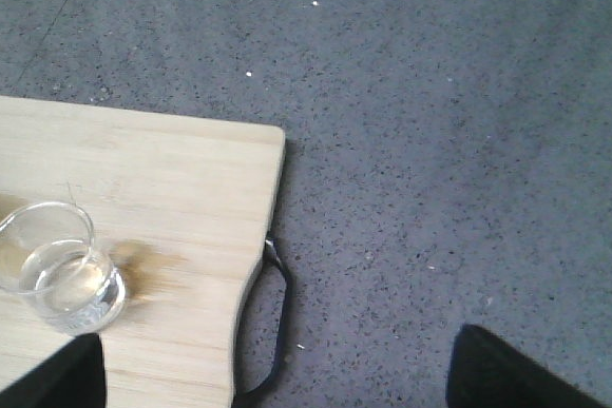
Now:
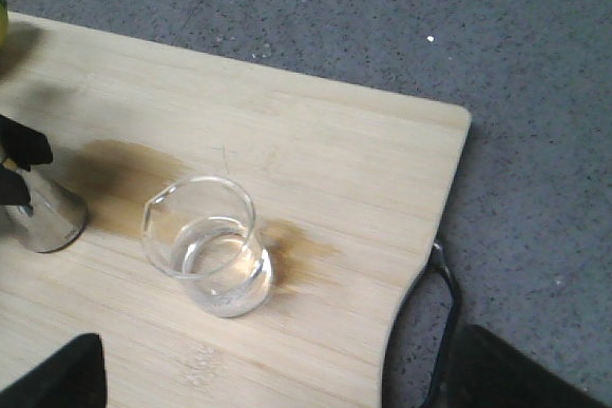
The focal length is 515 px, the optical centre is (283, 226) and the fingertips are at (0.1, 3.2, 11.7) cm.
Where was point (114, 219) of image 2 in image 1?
out of view
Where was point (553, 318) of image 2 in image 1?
[367, 286]
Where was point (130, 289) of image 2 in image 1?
out of view
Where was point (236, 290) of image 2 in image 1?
[90, 306]
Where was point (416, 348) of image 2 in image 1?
[262, 331]
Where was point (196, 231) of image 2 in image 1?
[45, 259]
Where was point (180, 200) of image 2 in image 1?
[22, 229]
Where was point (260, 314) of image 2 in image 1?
[116, 327]
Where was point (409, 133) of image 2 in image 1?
[236, 152]
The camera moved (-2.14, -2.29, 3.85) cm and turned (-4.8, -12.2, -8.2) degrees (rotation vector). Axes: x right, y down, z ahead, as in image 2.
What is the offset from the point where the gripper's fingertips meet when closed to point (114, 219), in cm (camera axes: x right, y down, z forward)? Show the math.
Same point in image 1: out of view, so can't triangulate
Depth ≈ 29.3 cm
Right of the camera = (x - centre x) × depth / focal length = (114 - 283) × 29.3 / 515 = -9.6 cm
Down from the camera = (y - centre y) × depth / focal length = (219 - 226) × 29.3 / 515 = -0.4 cm
Offset = (right, down, depth) - fingertips = (-9.6, -0.4, 29.3) - (0.1, 3.2, 11.7) = (-9.7, -3.6, 17.6) cm
If I closed now, would that point be between the fingertips? no
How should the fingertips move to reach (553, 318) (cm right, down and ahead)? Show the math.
Same point in image 1: (367, 286)
Lens distortion: small
Without the rotation = (367, 286) rotated by (4.8, 12.2, 8.2) degrees = (477, 265)
Disparity in x = 477 - 553 = -76 px
Pixels from centre = 477 - 283 = 194 px
Depth = (focal length × move right - pixels from centre × move ahead) / disparity = (515 × (-2.14) - 194 × 3.85) / (-76) = (-1102.1 - 746.9) / (-76) = -1849 / (-76) = 24.3 cm
Right of the camera = (x - centre x) × depth / focal length = (553 - 283) × 24.3 / 515 = 12.7 cm
Down from the camera = (y - centre y) × depth / focal length = (318 - 226) × 24.3 / 515 = 4.3 cm
Offset = (right, down, depth) - fingertips = (12.7, 4.3, 24.3) - (0.1, 3.2, 11.7) = (12.6, 1.1, 12.6) cm
If I closed now, would that point be between the fingertips? no
